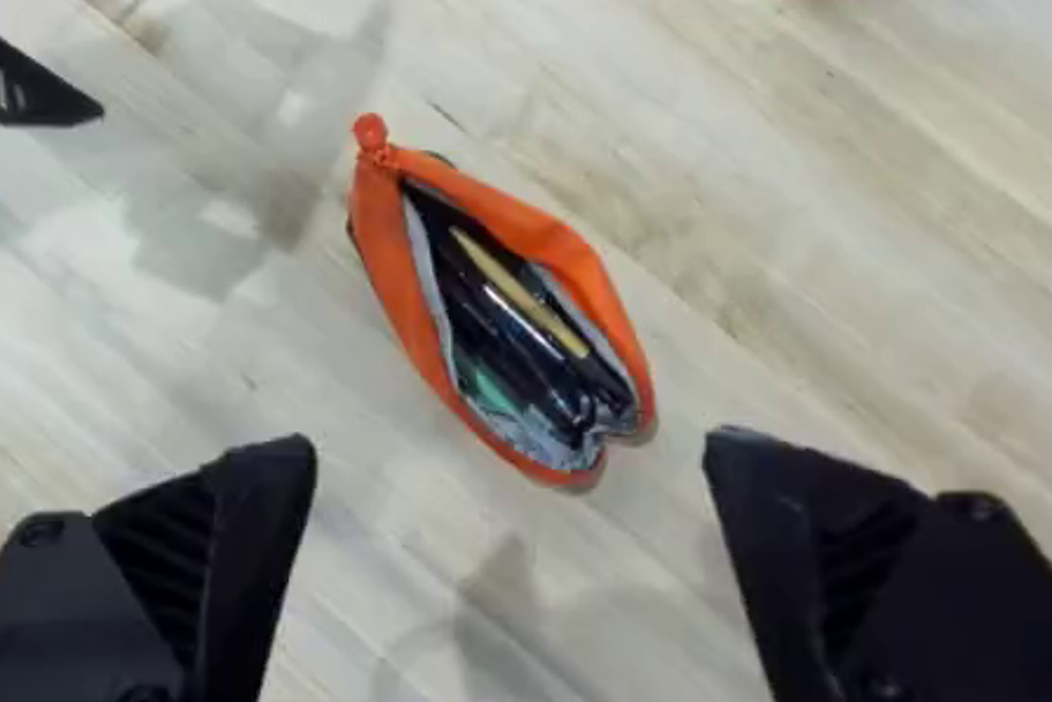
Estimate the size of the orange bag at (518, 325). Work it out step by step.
True size ≈ 21.4 cm
Opposite edges: (359, 143), (614, 435)
Size in pixels = √((614 - 359)² + (435 - 143)²) = 388 px
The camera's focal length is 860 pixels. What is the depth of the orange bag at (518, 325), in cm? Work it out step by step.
Depth = focal length × true size / size in pixels = 860 × 21.4 / 388 = 47.4 cm
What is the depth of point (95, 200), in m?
0.553
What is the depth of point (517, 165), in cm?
54.9
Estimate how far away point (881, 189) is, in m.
0.540
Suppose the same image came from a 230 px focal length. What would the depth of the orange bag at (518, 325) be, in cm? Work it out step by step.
Depth = focal length × true size / size in pixels = 230 × 21.4 / 388 = 12.7 cm
